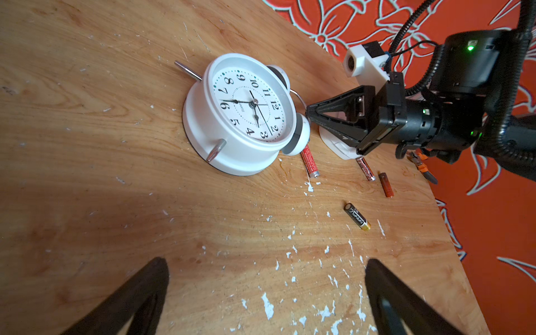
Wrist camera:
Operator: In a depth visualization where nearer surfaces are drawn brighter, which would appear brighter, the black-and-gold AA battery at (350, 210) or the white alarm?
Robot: The white alarm
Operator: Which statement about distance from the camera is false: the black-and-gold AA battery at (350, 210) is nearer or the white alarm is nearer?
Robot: The black-and-gold AA battery is nearer
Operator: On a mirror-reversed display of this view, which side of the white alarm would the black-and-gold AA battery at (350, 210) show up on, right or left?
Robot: Left
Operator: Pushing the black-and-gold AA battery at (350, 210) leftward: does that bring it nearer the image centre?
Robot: Yes
